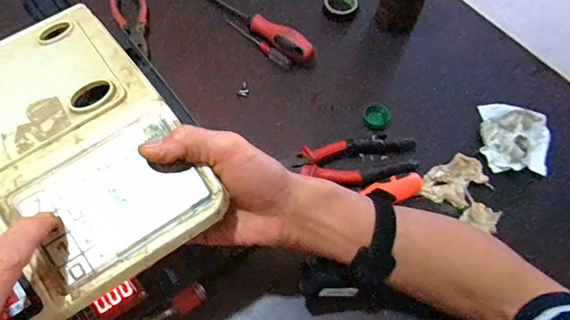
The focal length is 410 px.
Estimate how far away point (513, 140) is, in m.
0.481
